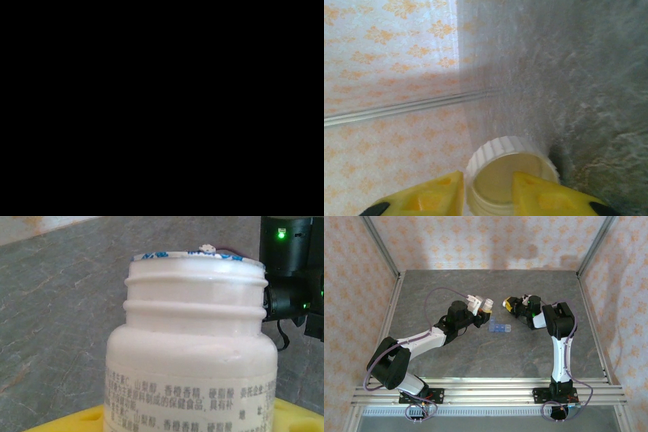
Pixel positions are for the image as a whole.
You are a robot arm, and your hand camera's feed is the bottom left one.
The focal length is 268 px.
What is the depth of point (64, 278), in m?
0.394
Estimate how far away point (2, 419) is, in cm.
24.8
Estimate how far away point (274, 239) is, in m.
0.254
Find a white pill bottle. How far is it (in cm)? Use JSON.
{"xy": [191, 352], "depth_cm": 5.6}
